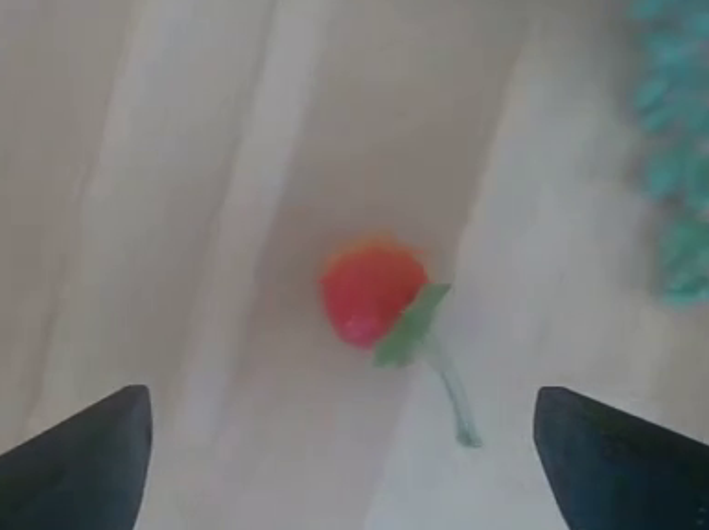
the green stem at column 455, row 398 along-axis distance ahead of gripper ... 2.0 in
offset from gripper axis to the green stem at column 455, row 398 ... 1.5 in right and 0.8 in down
